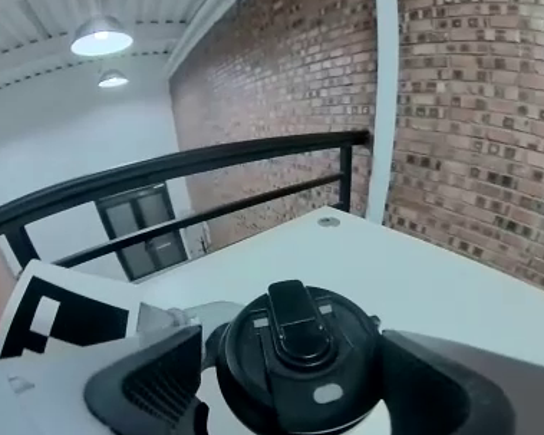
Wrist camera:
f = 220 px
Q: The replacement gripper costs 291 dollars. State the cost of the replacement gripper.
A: 291 dollars
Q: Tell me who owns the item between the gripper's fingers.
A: Can't tell from the photo.
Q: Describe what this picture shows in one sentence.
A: A gripper's dark fingers are on either side of a container with a round black lid over a white table, with a black railing, a brick wall and hanging lamps in the background.
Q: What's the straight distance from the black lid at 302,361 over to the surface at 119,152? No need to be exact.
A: ~4.4 meters
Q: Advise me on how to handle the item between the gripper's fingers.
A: Grip it firmly and keep it upright.
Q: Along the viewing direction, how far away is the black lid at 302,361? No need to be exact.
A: ~0.1 meters
